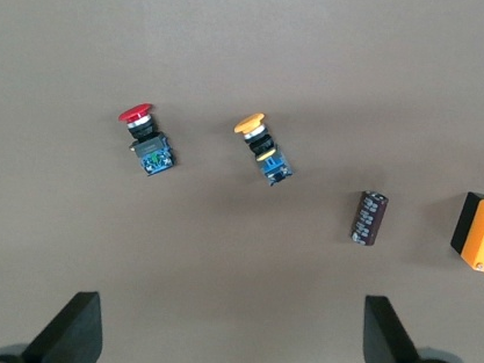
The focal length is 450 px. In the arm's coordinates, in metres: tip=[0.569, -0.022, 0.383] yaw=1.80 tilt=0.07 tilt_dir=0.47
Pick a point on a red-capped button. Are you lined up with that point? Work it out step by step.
Red-capped button: at (136, 113)
Going straight down, the gripper lands at: (248, 140)
Offset right in the picture ≈ -0.125 m
Offset up in the picture ≈ 0.033 m
Picture right, in the arm's axes = (cos(yaw), sin(yaw)) = (cos(1.80), sin(1.80)) = (-0.227, 0.974)
Picture up, in the arm's axes = (-sin(yaw), cos(yaw)) = (-0.974, -0.227)
Move = offset right × picture right + offset up × picture up = -0.125 × (-0.227, 0.974) + 0.033 × (-0.974, -0.227) = (-0.004, -0.129) m
Target = tip + move = (0.569, -0.022) + (-0.004, -0.129) = (0.565, -0.151) m
Distance to move = √((-0.004)² + (-0.129)²) = 0.129 m
Lined up (within 0.02 m)? 0.129 ≥ 0.02, so no
